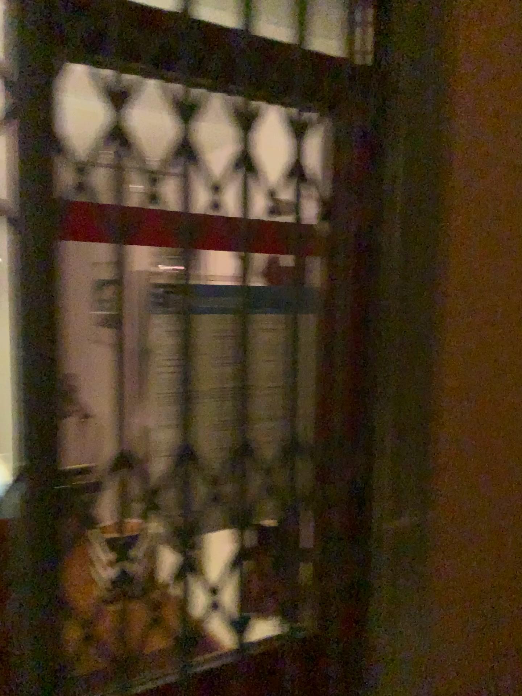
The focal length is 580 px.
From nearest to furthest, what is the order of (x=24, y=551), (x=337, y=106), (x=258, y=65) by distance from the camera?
(x=24, y=551), (x=258, y=65), (x=337, y=106)

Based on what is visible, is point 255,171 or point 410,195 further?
point 255,171

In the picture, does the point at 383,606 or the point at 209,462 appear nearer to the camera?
the point at 209,462

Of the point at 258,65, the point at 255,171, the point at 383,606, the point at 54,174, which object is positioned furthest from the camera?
the point at 255,171

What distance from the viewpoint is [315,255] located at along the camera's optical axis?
137 centimetres

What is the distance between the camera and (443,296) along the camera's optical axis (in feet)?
4.69

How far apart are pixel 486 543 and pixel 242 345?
0.90 m

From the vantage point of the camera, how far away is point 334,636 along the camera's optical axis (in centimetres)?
153

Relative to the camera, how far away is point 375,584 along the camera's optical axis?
1.49 metres

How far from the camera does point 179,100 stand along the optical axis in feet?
5.82

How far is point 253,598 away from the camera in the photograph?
1.30 metres

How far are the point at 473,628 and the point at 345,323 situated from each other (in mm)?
927

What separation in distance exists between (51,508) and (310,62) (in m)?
1.08

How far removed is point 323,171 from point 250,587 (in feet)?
3.16

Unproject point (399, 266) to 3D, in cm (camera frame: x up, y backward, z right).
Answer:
(18, -143, 34)

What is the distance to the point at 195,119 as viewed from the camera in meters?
1.91

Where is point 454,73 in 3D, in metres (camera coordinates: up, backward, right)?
(0.64, -1.38, 0.46)

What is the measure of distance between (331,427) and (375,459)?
0.14 meters

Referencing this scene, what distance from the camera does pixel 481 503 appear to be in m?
1.59

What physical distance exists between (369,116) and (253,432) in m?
0.81

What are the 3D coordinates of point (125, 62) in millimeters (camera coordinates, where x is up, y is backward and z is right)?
(534, -1116, -259)

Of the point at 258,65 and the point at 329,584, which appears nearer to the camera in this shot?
the point at 258,65

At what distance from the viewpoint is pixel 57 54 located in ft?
3.30
